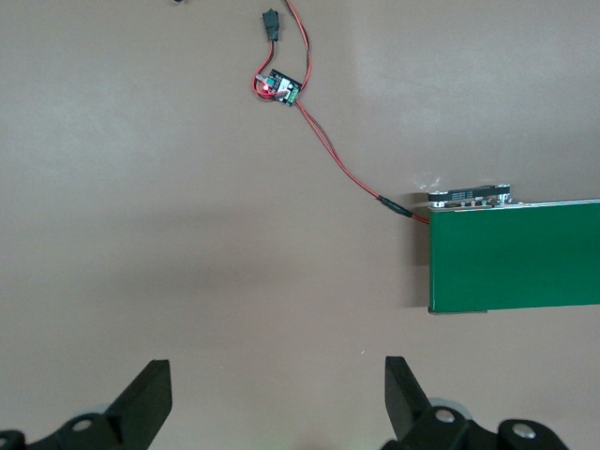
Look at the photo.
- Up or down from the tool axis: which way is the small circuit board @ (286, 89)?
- up
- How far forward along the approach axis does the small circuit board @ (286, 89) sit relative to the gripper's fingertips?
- ~38.0 cm
